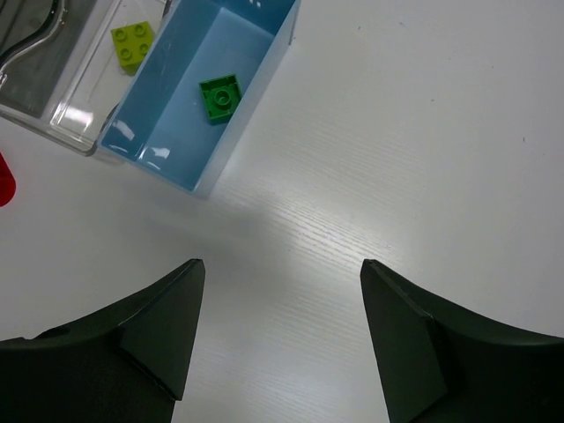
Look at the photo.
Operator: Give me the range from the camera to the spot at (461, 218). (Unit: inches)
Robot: 13.0 inches
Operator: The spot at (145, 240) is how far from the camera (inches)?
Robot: 12.0 inches
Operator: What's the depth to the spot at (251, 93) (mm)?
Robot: 258 millimeters
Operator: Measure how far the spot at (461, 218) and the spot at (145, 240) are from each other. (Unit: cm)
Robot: 29.2 centimeters
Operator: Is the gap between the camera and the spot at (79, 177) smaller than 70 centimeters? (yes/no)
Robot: Yes
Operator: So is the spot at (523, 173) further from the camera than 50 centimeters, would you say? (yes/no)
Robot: No
